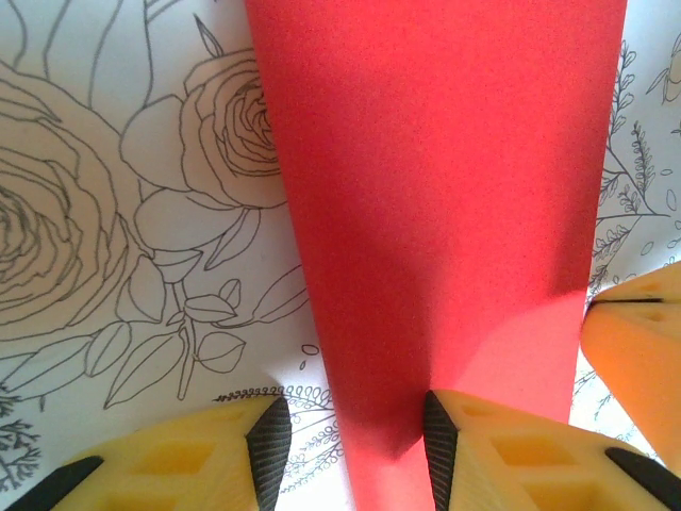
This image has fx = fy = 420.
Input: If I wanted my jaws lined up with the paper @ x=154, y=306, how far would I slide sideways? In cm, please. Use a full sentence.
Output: The sideways correction needed to align the end effector with the paper @ x=154, y=306 is 3.4 cm to the left.
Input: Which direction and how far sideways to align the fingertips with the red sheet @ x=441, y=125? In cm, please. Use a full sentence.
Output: The side offset from the fingertips to the red sheet @ x=441, y=125 works out to 1.7 cm to the right.
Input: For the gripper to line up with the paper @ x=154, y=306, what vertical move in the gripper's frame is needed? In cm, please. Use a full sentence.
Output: In the end effector frame, the vertical misalignment between the approach axis and the paper @ x=154, y=306 is 3.3 cm up.
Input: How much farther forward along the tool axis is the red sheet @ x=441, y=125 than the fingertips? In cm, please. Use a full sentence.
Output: The gripper's remaining advance to be level with the red sheet @ x=441, y=125 is 1.5 cm.
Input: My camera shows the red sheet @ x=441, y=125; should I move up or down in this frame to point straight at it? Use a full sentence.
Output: To be aimed dead at the red sheet @ x=441, y=125, I should move in my camera view up.
